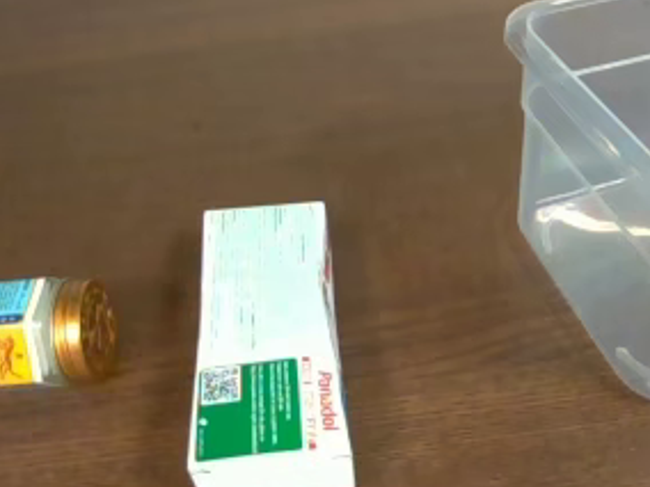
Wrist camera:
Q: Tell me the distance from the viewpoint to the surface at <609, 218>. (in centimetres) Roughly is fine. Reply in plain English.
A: The range from the camera to the surface at <609, 218> is 24 cm.
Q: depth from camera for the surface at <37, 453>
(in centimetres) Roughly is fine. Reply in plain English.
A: The image puts the surface at <37, 453> at a depth of 27 cm.
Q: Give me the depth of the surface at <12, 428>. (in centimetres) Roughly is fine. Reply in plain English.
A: Relative to the camera, the surface at <12, 428> sits at a depth of 28 cm.
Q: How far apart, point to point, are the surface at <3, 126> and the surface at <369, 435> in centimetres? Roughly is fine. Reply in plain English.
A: From the surface at <3, 126> to the surface at <369, 435> it is 29 cm.
